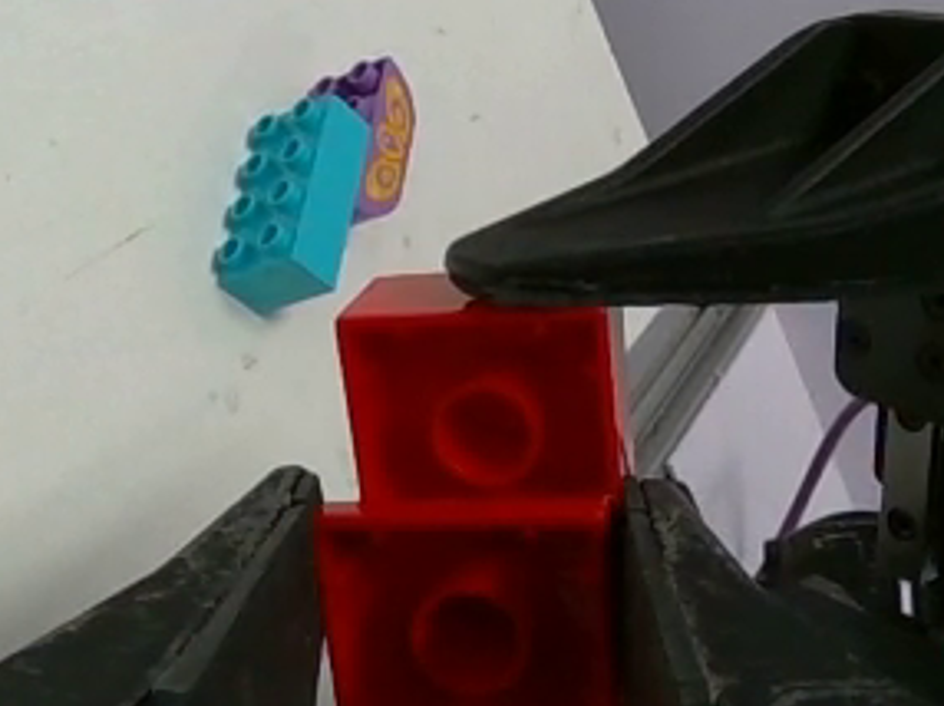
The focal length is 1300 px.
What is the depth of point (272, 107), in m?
0.429
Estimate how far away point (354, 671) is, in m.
0.146
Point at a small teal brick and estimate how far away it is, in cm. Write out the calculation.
Location: (298, 179)
Edges: (264, 313), (317, 101)
Span in the image = sqrt((317 - 264)^2 + (313 - 101)^2) = 219 px
Physical span ≈ 6.7 cm
Depth = focal length * physical span / span in the image = 1300 * 6.7 / 219 = 39.8 cm
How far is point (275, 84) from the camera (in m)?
0.433
